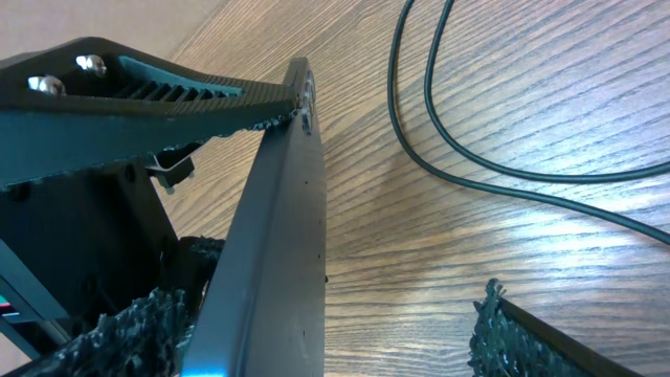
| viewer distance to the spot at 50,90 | 8 cm. |
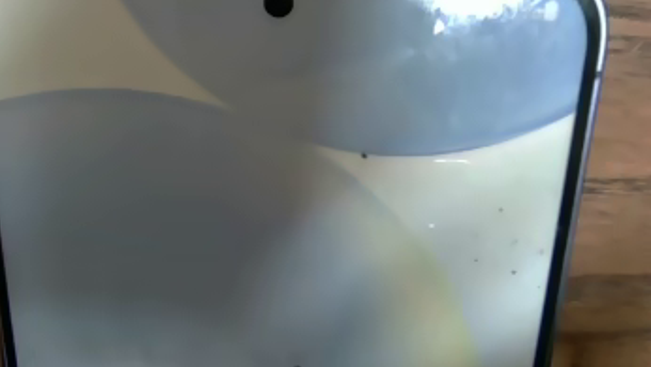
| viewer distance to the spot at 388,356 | 8 cm. |
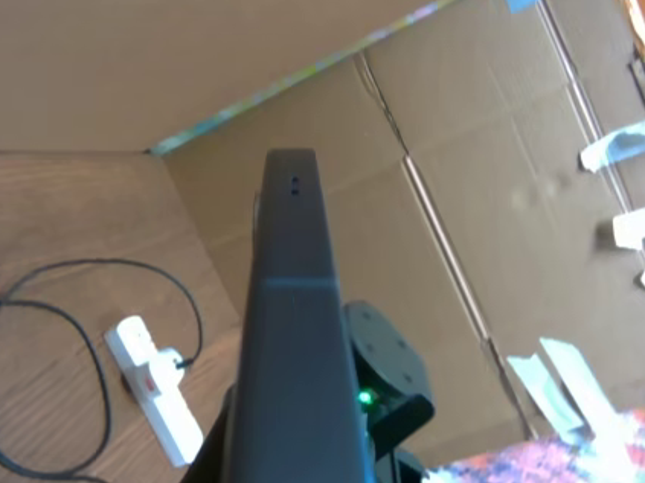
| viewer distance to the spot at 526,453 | 98 cm. |
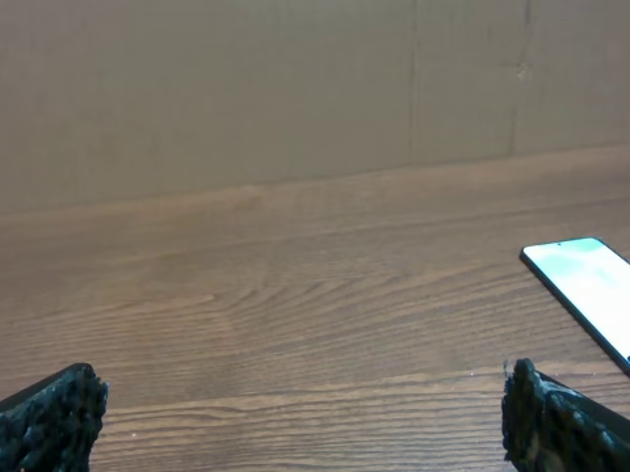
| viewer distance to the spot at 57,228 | 58 cm. |
